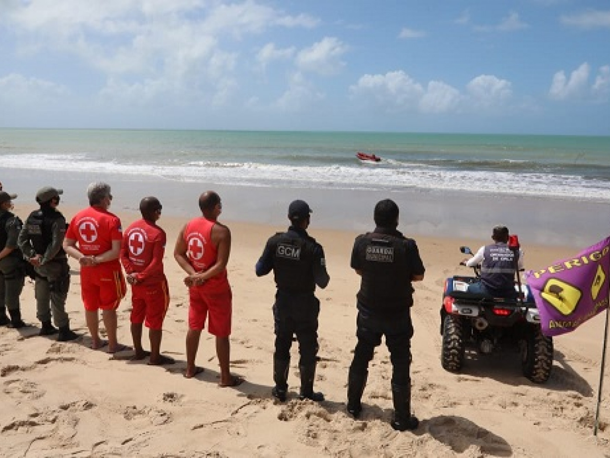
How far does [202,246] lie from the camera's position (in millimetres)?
4345

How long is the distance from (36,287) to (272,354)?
2595 mm

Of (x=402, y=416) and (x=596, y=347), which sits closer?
(x=402, y=416)

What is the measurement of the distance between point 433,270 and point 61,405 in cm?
678

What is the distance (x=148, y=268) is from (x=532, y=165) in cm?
3389

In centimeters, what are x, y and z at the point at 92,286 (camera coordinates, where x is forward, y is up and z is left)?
(511, -57, 208)

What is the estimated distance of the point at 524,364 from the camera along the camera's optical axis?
524 cm

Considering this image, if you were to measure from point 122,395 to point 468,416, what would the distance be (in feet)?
9.43

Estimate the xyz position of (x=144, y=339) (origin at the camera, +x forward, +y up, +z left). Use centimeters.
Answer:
(574, -121, 177)

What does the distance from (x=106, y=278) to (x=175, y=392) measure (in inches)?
53.7

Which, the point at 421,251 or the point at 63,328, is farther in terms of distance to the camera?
the point at 421,251

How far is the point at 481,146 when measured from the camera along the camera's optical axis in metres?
64.8

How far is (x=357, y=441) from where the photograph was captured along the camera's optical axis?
3798mm

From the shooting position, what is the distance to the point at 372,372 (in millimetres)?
5134

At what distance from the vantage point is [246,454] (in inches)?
142

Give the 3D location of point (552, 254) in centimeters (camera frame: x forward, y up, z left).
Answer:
(1053, -50, -494)

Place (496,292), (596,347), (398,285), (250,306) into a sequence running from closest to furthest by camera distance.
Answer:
(398,285) → (496,292) → (596,347) → (250,306)

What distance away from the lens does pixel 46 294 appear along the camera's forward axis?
5539 mm

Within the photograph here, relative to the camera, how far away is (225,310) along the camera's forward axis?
4.48 metres

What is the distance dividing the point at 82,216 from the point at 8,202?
137 centimetres

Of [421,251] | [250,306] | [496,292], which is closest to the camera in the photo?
[496,292]

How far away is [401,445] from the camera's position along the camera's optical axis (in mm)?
3769

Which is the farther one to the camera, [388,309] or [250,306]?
[250,306]
